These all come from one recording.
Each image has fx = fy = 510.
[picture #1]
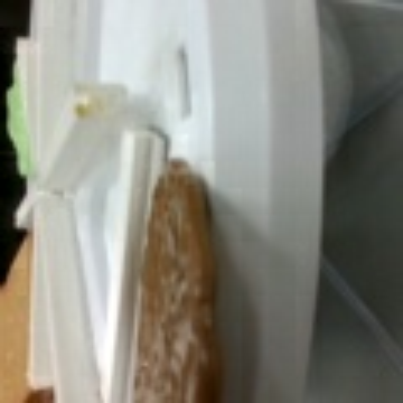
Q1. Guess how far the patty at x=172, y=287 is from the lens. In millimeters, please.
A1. 89 millimeters.

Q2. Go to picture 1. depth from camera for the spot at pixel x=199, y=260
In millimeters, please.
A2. 68 millimeters.

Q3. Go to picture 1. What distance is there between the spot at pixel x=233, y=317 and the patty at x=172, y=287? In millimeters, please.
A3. 14 millimeters.

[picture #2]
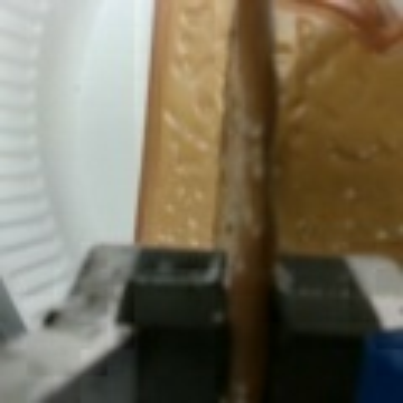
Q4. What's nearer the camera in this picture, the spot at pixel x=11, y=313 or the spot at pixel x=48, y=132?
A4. The spot at pixel x=48, y=132.

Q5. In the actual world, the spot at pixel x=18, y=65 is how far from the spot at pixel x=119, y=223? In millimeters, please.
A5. 60 millimeters.

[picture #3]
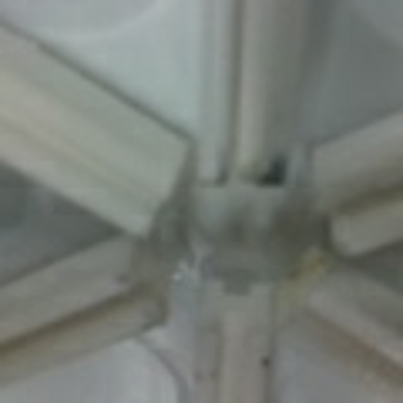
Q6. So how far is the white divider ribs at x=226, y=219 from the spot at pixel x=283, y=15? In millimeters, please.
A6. 24 millimeters.

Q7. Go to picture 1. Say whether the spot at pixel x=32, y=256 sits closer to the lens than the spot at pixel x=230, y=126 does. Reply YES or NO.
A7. NO.

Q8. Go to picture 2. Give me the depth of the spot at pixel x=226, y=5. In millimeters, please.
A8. 113 millimeters.

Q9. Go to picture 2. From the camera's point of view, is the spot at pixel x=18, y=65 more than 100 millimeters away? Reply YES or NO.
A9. YES.

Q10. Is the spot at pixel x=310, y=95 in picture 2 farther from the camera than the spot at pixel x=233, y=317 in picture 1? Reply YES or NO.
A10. YES.

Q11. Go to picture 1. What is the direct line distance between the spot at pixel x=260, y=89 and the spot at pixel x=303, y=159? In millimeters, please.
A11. 13 millimeters.

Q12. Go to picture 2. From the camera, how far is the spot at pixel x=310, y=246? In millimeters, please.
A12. 116 millimeters.

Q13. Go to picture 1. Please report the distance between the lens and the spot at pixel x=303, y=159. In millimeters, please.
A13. 78 millimeters.

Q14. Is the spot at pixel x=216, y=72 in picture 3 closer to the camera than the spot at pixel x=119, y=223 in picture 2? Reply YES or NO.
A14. YES.

